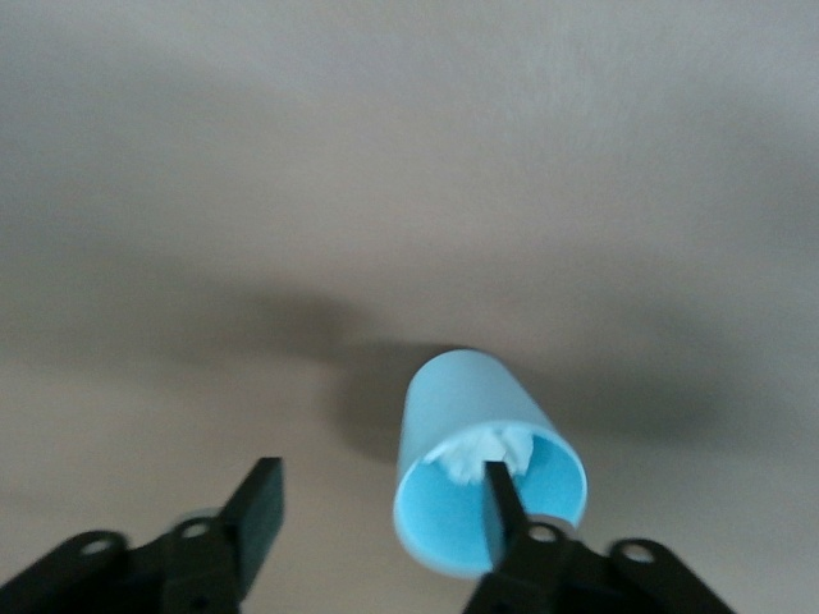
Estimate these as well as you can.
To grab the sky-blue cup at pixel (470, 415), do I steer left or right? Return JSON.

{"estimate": "right"}

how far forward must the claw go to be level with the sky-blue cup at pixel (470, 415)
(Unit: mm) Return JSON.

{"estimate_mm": 25}

